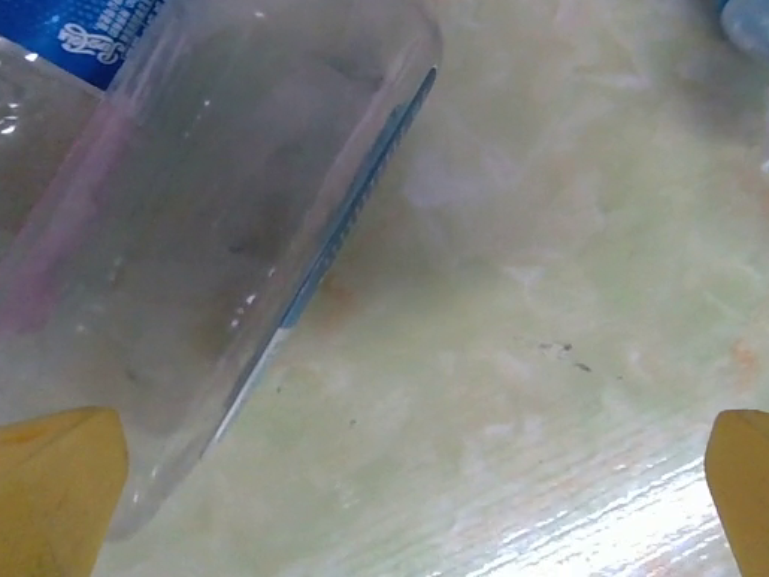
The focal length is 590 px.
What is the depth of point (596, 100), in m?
0.174
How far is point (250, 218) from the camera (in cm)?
10.7
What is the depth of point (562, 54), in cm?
17.3
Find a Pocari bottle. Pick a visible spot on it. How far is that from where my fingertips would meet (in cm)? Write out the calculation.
Where the fingertips would meet: pixel (414, 401), depth ≈ 9.5 cm
Pocari bottle: pixel (190, 224), depth ≈ 10.5 cm
Forward = object depth − fingertip depth = 10.5 − 9.5 = 1.0 cm
Right of the fingertips ≈ -4.0 cm
Down from the fingertips ≈ -2.8 cm
Straight-line distance = √(forward² + right² + down²) = √(1.0² + (-4.0)² + (-2.8)²) = 5.0 cm
